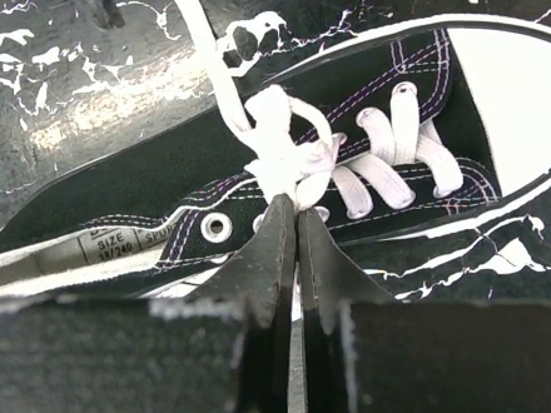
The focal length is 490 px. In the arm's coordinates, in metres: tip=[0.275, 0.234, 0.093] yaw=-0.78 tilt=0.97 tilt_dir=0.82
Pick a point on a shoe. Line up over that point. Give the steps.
Shoe: pixel (494, 101)
Going straight down, the gripper lands at: (307, 212)
Error right in the image: about 0.072 m
Error up in the image: about 0.041 m
Image right, in the arm's axes = (cos(yaw), sin(yaw)) = (cos(-0.78), sin(-0.78)) = (0.711, -0.703)
Image up, in the arm's axes = (-sin(yaw), cos(yaw)) = (0.703, 0.711)
Move = error right * image right + error up * image up = 0.072 * (0.711, -0.703) + 0.041 * (0.703, 0.711) = (0.080, -0.021) m
Target = tip + move = (0.275, 0.234) + (0.080, -0.021) = (0.355, 0.213) m
Length of the move = sqrt(0.080^2 + (-0.021)^2) = 0.083 m
Lined up before moving (within 0.02 m)? 0.083 >= 0.02, so no
